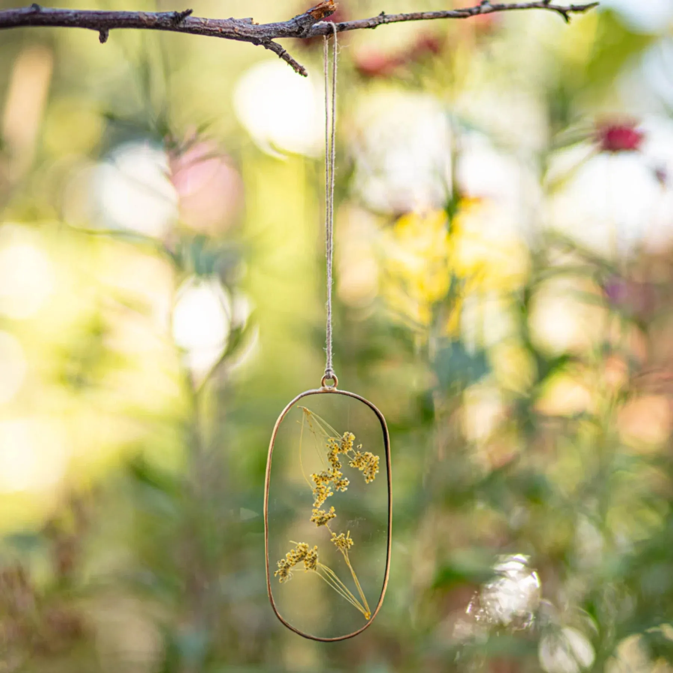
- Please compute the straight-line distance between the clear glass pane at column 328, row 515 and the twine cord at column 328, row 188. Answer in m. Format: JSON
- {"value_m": 0.164}
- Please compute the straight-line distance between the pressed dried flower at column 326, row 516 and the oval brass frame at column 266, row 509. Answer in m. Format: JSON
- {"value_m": 0.030}
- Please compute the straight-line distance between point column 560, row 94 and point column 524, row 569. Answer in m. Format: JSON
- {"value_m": 0.320}
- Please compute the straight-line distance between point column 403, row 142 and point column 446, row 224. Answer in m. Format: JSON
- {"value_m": 0.101}
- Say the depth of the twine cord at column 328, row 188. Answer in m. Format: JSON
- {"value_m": 0.459}
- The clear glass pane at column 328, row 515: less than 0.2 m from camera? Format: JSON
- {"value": false}
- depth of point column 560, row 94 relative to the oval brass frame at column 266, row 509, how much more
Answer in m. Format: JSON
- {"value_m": 0.185}
